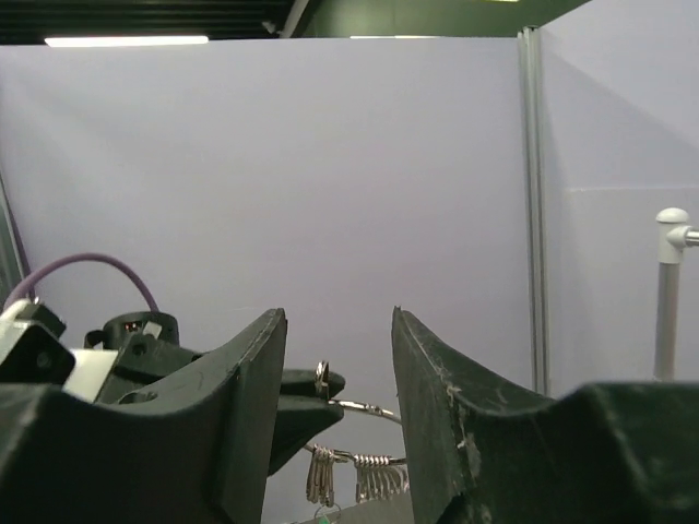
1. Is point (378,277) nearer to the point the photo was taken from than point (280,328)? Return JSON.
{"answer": false}
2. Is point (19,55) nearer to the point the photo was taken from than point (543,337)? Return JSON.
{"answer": true}
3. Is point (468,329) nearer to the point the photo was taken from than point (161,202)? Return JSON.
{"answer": false}
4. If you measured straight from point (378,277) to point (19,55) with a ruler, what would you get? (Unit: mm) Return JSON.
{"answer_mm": 697}
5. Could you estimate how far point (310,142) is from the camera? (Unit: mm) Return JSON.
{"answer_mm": 786}
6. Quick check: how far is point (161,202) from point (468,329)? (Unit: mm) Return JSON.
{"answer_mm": 683}
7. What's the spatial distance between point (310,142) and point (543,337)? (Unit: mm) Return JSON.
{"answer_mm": 697}
